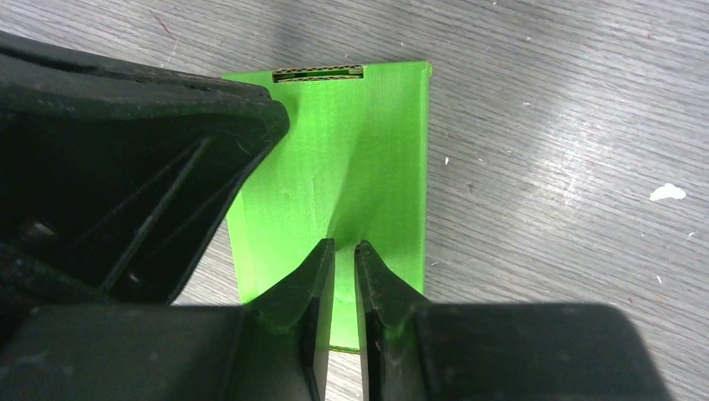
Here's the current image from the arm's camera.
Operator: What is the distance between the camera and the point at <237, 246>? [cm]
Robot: around 16.0 cm
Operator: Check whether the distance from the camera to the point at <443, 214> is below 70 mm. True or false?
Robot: false
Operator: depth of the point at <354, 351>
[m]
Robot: around 0.172 m
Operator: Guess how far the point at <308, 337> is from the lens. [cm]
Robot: around 7.4 cm
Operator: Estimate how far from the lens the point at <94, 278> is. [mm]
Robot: around 79 mm
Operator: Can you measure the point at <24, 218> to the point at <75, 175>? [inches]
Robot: around 0.5 in
